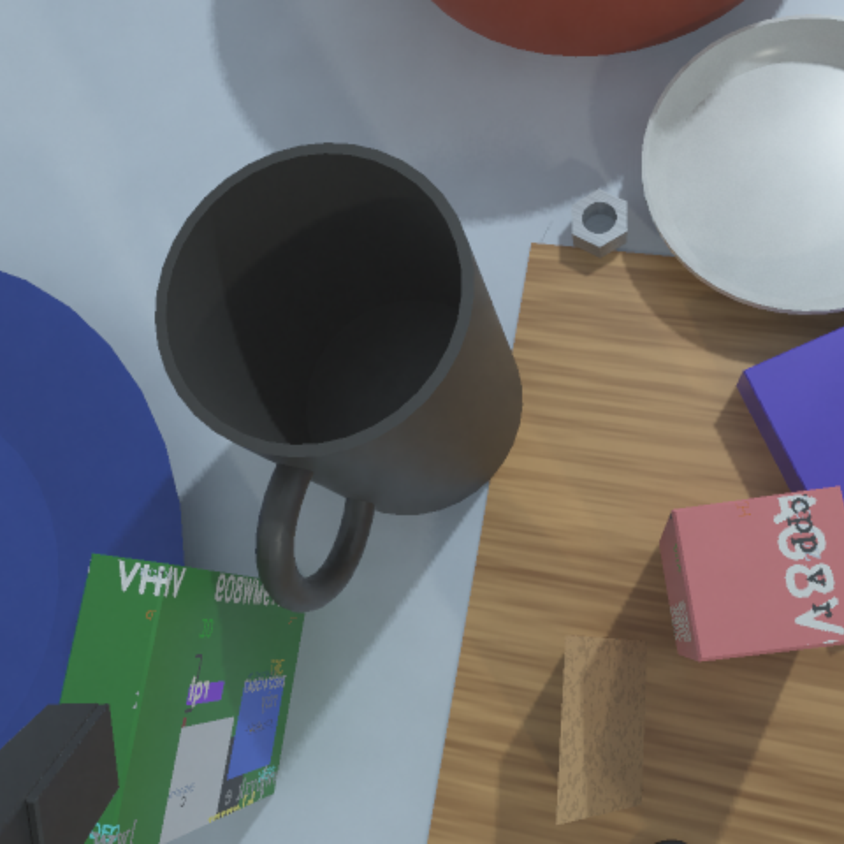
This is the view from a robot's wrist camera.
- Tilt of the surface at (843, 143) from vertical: 90 deg
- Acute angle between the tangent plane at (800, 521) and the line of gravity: 90 deg
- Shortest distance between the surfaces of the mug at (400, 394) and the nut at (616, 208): 1.6 inches
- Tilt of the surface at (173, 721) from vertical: 0 deg
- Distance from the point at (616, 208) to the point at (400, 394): 4.0 inches
